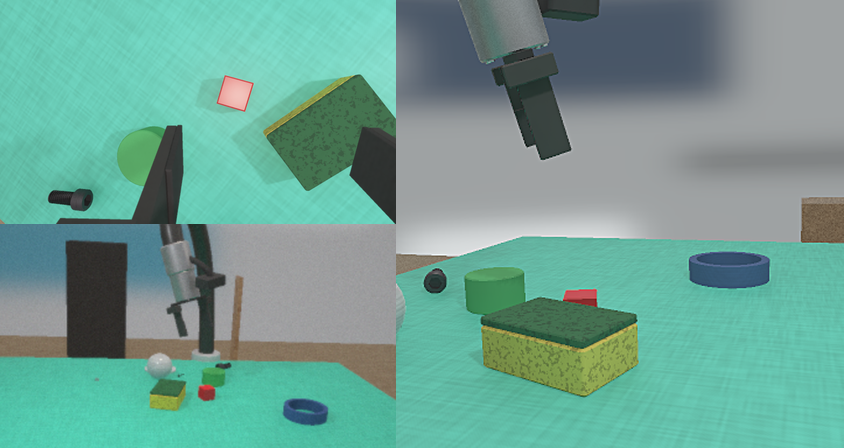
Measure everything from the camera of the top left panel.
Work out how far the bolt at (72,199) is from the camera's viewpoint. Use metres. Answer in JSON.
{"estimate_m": 0.273}
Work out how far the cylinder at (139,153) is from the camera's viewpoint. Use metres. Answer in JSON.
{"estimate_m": 0.242}
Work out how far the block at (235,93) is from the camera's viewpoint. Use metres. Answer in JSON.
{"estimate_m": 0.228}
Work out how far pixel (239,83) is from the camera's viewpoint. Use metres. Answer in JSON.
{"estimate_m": 0.226}
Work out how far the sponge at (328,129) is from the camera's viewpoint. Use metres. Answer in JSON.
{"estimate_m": 0.207}
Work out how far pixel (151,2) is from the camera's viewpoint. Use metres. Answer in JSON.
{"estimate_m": 0.266}
